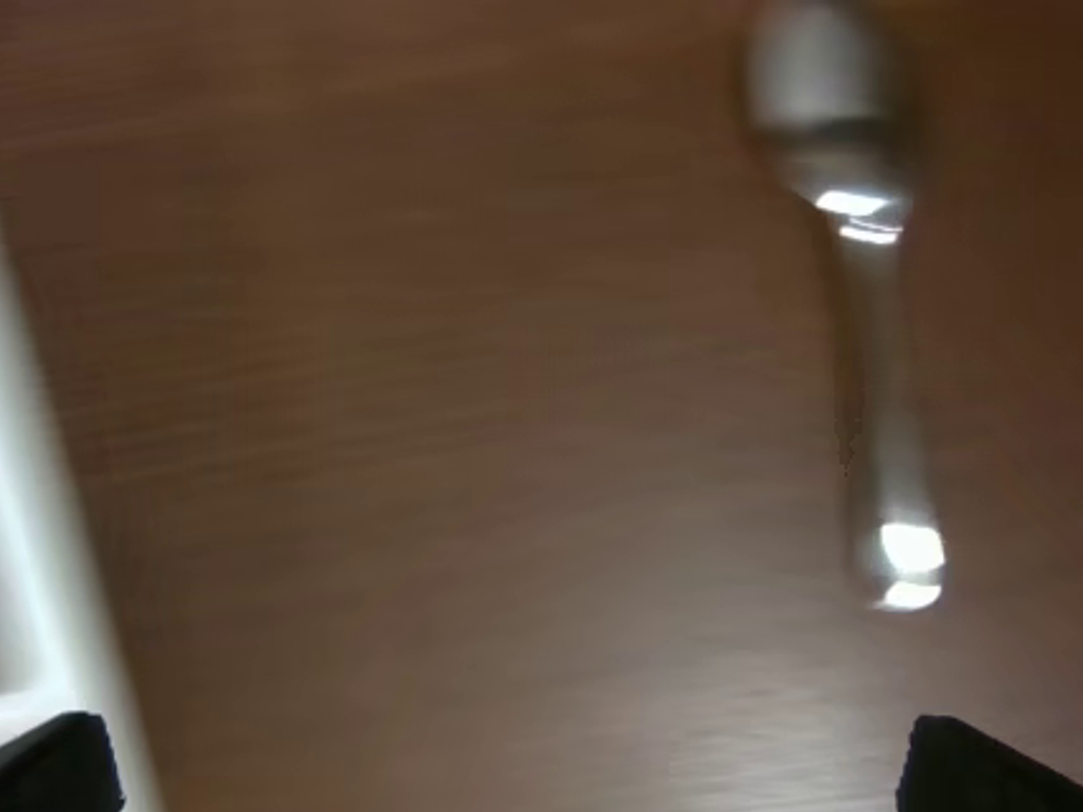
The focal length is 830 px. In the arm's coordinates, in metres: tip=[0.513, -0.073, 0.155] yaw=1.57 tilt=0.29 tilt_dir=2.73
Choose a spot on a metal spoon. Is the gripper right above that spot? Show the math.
Metal spoon: pixel (825, 105)
Where the gripper would land: (440, 485)
Error right in the image ≈ 0.115 m
Error up in the image ≈ 0.113 m
Image right, in the arm's axes = (cos(yaw), sin(yaw)) = (cos(1.57), sin(1.57)) = (0.001, 1.000)
Image up, in the arm's axes = (-sin(yaw), cos(yaw)) = (-1.000, 0.001)
Move = error right × image right + error up × image up = 0.115 × (0.001, 1.000) + 0.113 × (-1.000, 0.001) = (-0.113, 0.115) m
Goal = tip + move = (0.513, -0.073) + (-0.113, 0.115) = (0.400, 0.042) m
Length of the move = √((-0.113)² + 0.115²) = 0.161 m
Lined up (within 0.02 m)? 0.161 ≥ 0.02, so no
